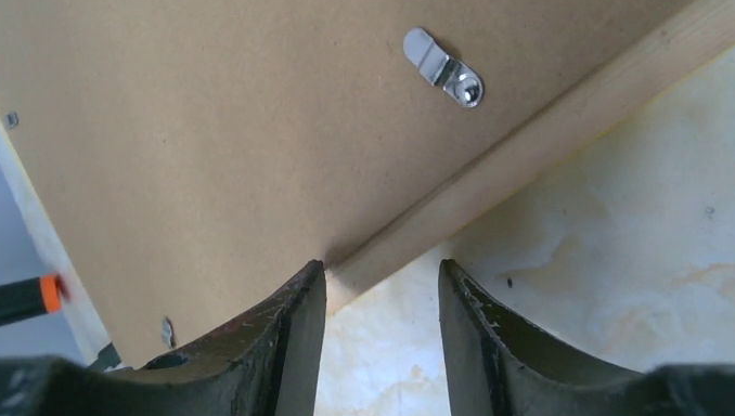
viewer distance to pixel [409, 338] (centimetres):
17
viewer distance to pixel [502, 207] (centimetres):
13
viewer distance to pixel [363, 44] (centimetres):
14
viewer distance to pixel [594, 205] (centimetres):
11
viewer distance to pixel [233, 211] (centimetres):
21
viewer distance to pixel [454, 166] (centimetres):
13
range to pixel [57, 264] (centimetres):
41
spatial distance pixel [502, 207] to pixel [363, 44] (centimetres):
6
